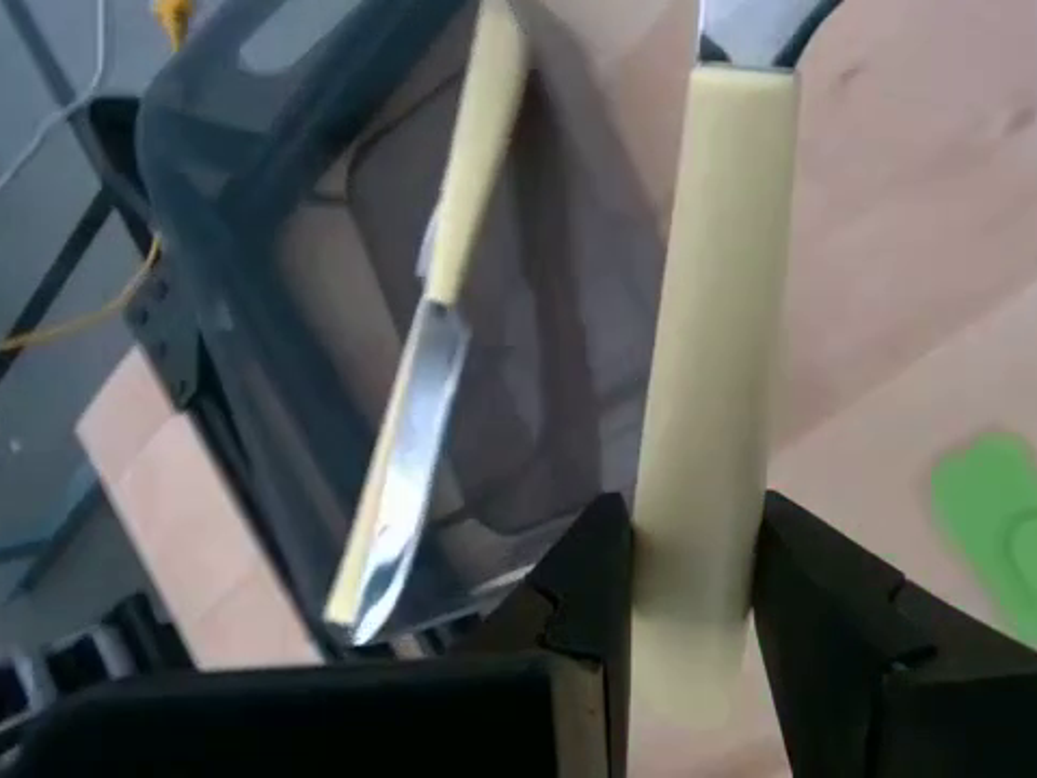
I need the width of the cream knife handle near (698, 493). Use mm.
15 millimeters
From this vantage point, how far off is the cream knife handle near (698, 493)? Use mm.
91 millimeters
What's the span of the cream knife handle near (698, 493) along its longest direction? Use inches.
3.4 inches
